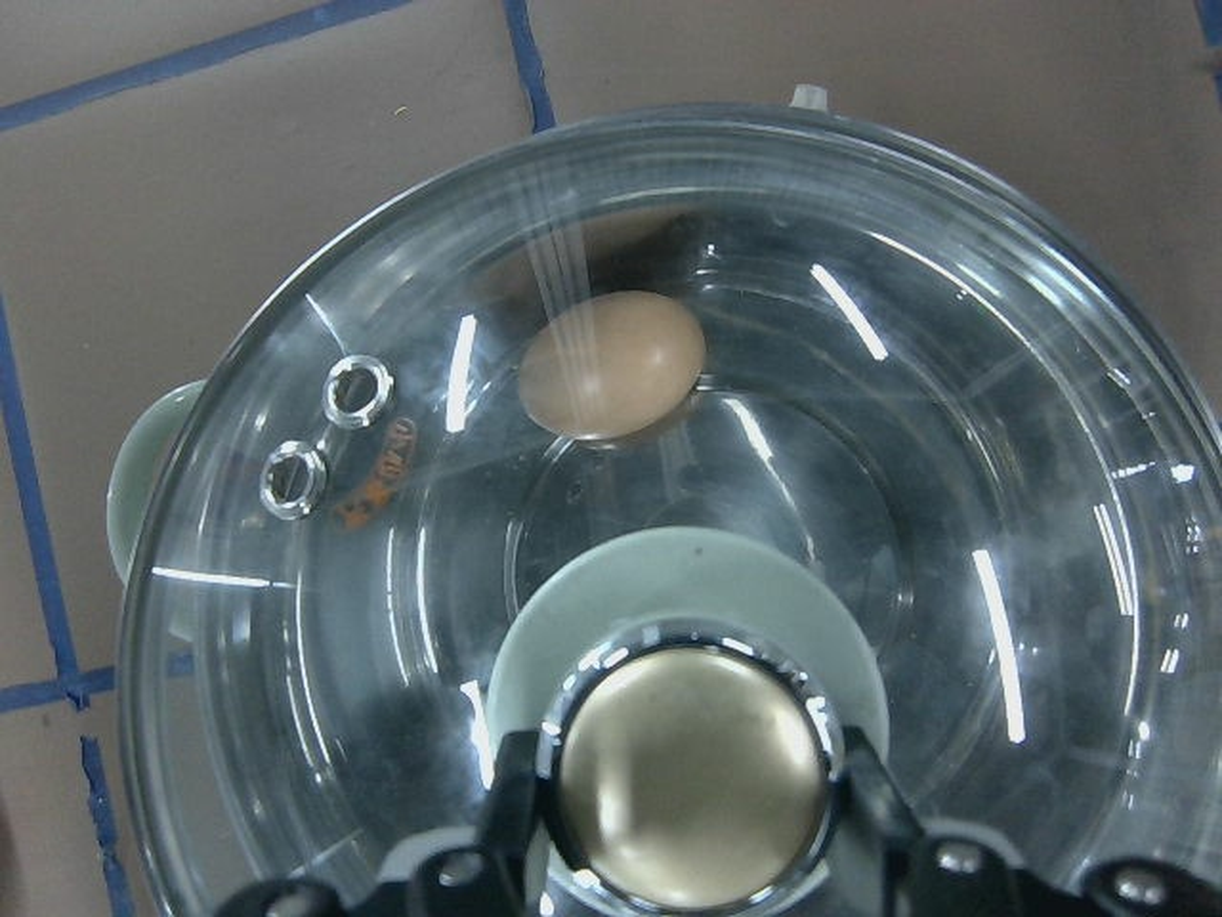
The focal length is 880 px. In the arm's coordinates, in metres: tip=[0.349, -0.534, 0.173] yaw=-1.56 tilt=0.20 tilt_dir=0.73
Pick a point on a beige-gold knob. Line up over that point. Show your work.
Beige-gold knob: pixel (694, 778)
Where the gripper would land: (681, 785)
Gap right in the picture ≈ 0.004 m
Gap up in the picture ≈ 0.009 m
Picture right, in the arm's axes = (cos(yaw), sin(yaw)) = (cos(-1.56), sin(-1.56)) = (0.011, -1.000)
Picture up, in the arm's axes = (-sin(yaw), cos(yaw)) = (1.000, 0.011)
Move = gap right × picture right + gap up × picture up = 0.004 × (0.011, -1.000) + 0.009 × (1.000, 0.011) = (0.009, -0.004) m
New position = tip + move = (0.349, -0.534) + (0.009, -0.004) = (0.358, -0.538) m
Length of the move = √(0.009² + (-0.004)²) = 0.010 m
Already lined up (within 0.02 m)? 0.010 < 0.02, so yes
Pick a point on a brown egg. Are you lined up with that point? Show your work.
Brown egg: pixel (617, 362)
Where the gripper would land: (681, 785)
Gap right in the picture ≈ -0.023 m
Gap up in the picture ≈ 0.094 m
Picture right, in the arm's axes = (cos(yaw), sin(yaw)) = (cos(-1.56), sin(-1.56)) = (0.011, -1.000)
Picture up, in the arm's axes = (-sin(yaw), cos(yaw)) = (1.000, 0.011)
Move = gap right × picture right + gap up × picture up = -0.023 × (0.011, -1.000) + 0.094 × (1.000, 0.011) = (0.094, 0.024) m
New position = tip + move = (0.349, -0.534) + (0.094, 0.024) = (0.443, -0.510) m
Length of the move = √(0.094² + 0.024²) = 0.097 m
Lined up (within 0.02 m)? 0.097 ≥ 0.02, so no
